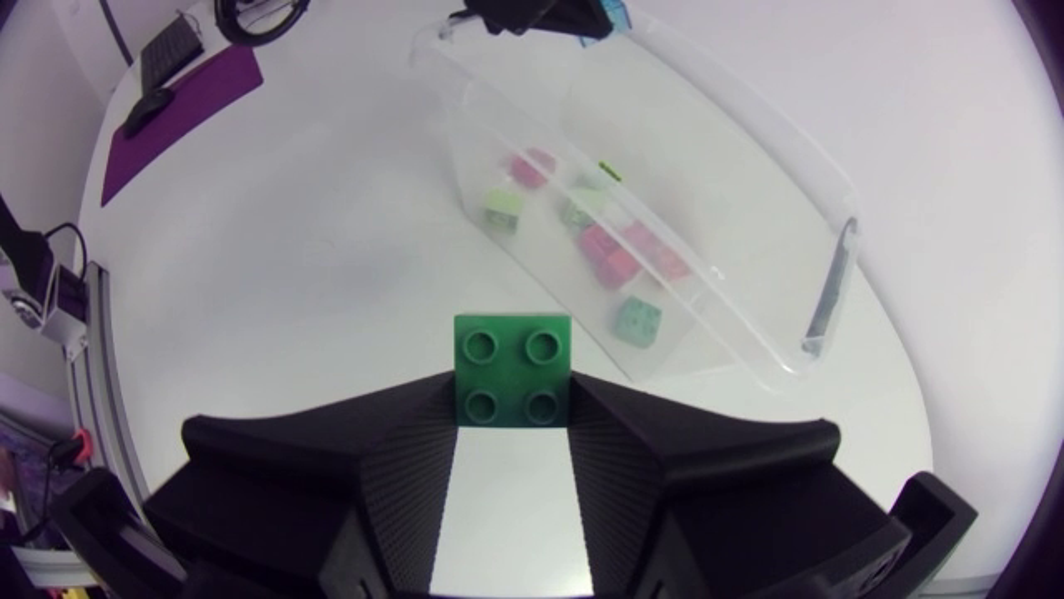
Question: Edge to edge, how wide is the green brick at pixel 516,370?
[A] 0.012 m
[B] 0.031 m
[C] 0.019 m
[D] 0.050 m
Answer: [B]

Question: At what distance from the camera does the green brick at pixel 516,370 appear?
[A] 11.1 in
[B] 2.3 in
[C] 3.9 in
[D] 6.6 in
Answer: [C]

